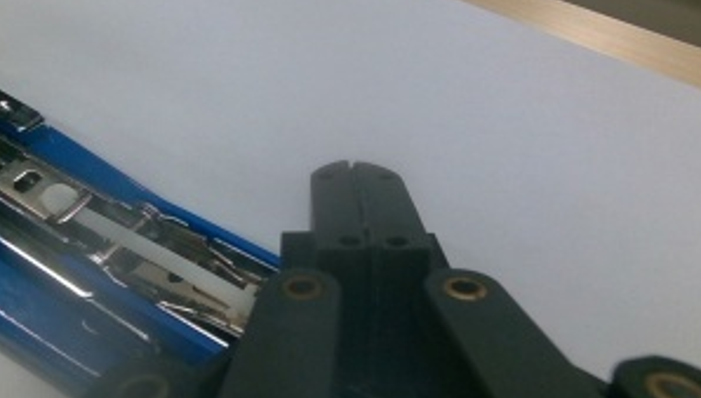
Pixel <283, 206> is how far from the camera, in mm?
164 millimetres

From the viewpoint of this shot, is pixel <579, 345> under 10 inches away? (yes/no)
Yes

